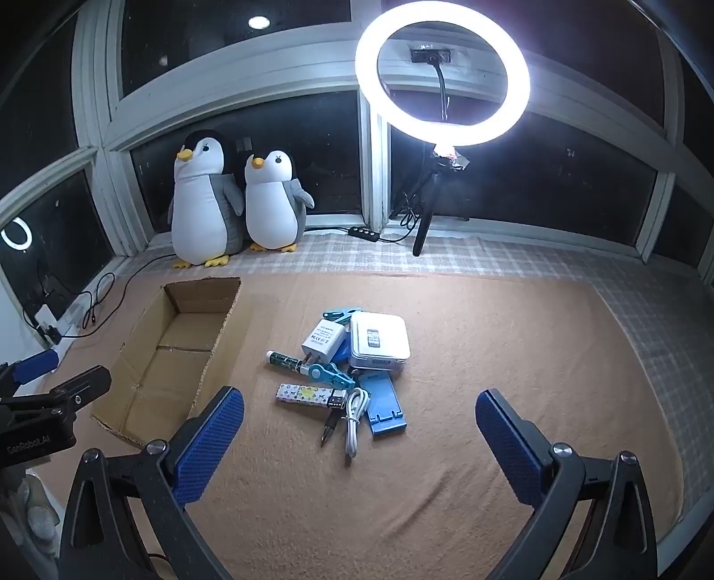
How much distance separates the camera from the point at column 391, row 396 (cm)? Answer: 29.6 cm
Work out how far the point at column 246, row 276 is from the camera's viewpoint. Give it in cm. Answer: 48.9 cm
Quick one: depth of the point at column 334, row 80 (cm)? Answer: 37.4 cm
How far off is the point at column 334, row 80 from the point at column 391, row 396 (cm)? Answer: 53.1 cm
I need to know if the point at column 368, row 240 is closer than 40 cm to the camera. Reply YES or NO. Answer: NO
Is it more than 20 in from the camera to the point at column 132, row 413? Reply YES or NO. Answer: NO
